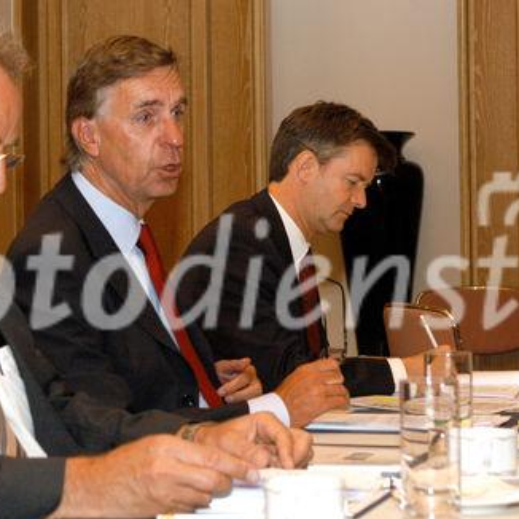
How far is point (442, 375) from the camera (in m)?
1.978
